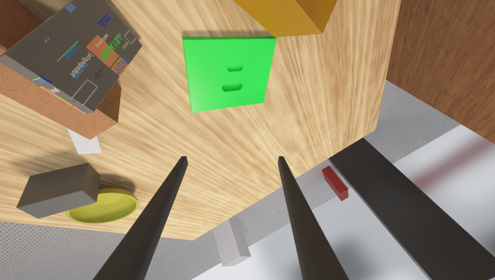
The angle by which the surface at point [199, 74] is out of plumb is 90 deg.
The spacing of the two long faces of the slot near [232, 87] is 1.5 cm.
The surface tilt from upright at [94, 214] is 46 deg.
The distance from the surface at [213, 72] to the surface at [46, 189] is 31.6 cm.
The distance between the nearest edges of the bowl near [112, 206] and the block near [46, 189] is 0.9 cm.
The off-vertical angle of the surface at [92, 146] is 90 deg.
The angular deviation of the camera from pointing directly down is 51 deg.
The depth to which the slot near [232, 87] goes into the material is 0.9 cm.
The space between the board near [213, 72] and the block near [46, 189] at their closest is 20.1 cm.
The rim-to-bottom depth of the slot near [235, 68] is 0.5 cm.
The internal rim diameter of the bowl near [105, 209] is 10.8 cm.
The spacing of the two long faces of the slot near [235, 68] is 1.0 cm.
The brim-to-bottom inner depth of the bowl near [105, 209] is 2.8 cm.
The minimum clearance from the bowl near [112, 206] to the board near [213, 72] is 21.8 cm.
